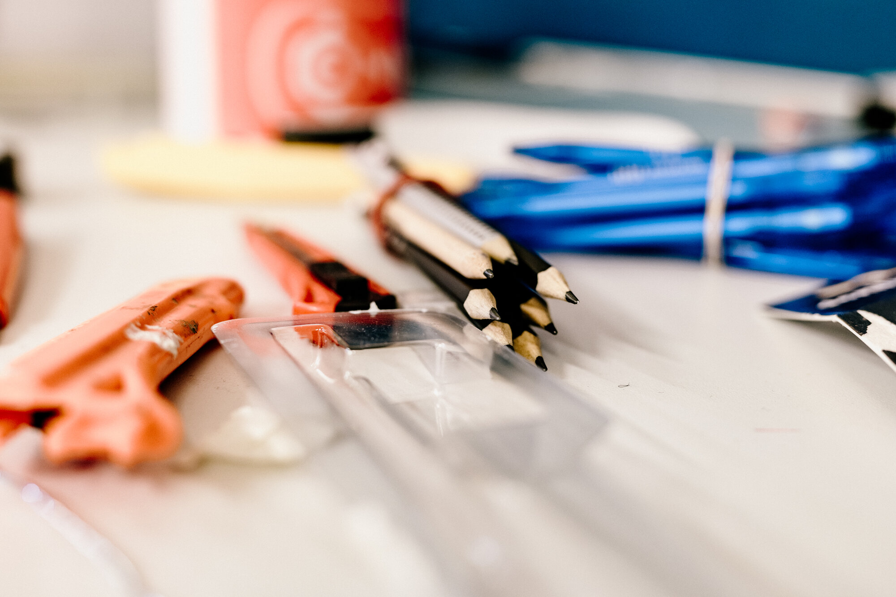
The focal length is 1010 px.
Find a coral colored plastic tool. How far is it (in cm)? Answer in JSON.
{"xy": [313, 274], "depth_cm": 32.9}
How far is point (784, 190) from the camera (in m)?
0.393
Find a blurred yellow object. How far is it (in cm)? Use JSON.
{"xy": [252, 169], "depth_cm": 52.4}
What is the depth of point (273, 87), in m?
0.605
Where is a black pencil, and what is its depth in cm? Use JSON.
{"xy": [450, 281], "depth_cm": 32.0}
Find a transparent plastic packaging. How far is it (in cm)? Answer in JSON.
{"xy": [425, 419], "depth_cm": 26.0}
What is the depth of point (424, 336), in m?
0.296
